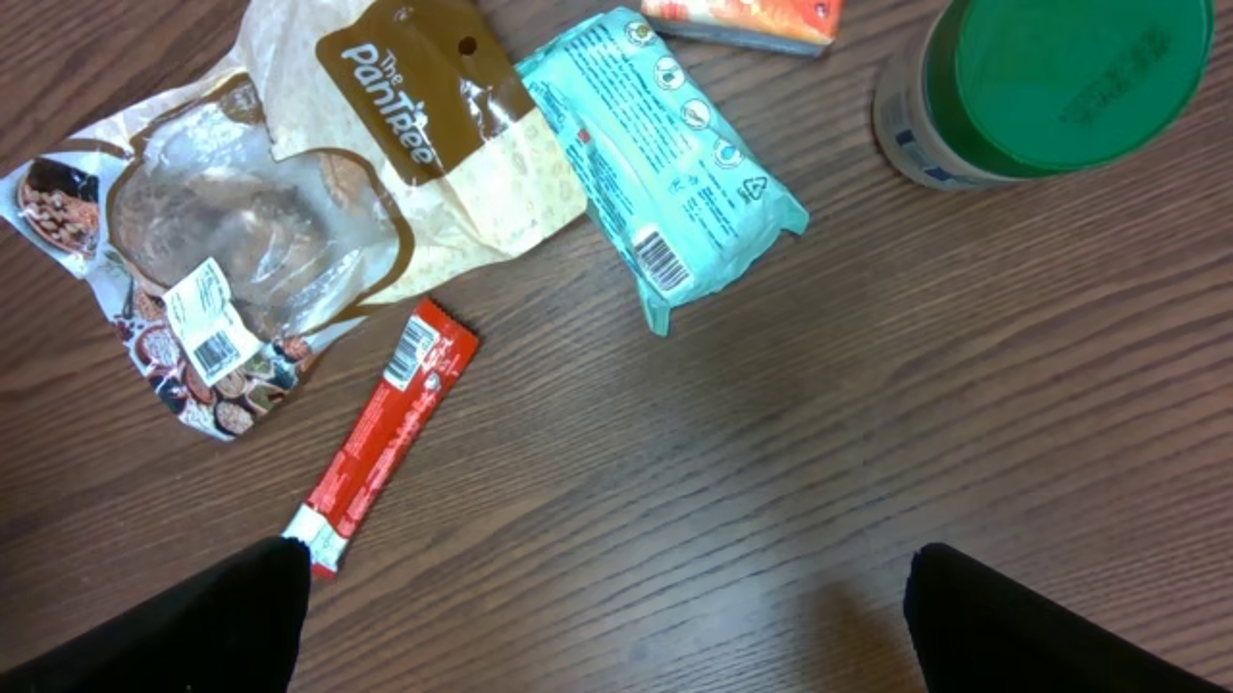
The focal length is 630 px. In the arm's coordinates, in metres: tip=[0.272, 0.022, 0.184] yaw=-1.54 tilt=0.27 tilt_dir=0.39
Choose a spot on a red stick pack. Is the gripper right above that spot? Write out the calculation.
Red stick pack: pixel (434, 355)
Where the gripper would land: (654, 346)
Offset right in the image ≈ -0.101 m
Offset up in the image ≈ -0.005 m
Image right, in the arm's axes = (cos(yaw), sin(yaw)) = (cos(-1.54), sin(-1.54)) = (0.031, -1.000)
Image up, in the arm's axes = (-sin(yaw), cos(yaw)) = (1.000, 0.031)
Move = offset right · image right + offset up · image up = -0.101 · (0.031, -1.000) + (-0.005) · (1.000, 0.031) = (-0.008, 0.101) m
New position = tip + move = (0.272, 0.022) + (-0.008, 0.101) = (0.264, 0.123) m
Length of the move = √((-0.008)² + 0.101²) = 0.101 m
Lined up (within 0.02 m)? 0.101 ≥ 0.02, so no
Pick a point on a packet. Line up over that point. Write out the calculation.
Packet: pixel (690, 208)
Where the gripper would land: (654, 346)
Offset right in the image ≈ 0.014 m
Offset up in the image ≈ 0.061 m
Image right, in the arm's axes = (cos(yaw), sin(yaw)) = (cos(-1.54), sin(-1.54)) = (0.031, -1.000)
Image up, in the arm's axes = (-sin(yaw), cos(yaw)) = (1.000, 0.031)
Move = offset right · image right + offset up · image up = 0.014 · (0.031, -1.000) + 0.061 · (1.000, 0.031) = (0.061, -0.012) m
New position = tip + move = (0.272, 0.022) + (0.061, -0.012) = (0.333, 0.010) m
Length of the move = √(0.061² + (-0.012)²) = 0.062 m
Already lined up (within 0.02 m)? 0.062 ≥ 0.02, so no
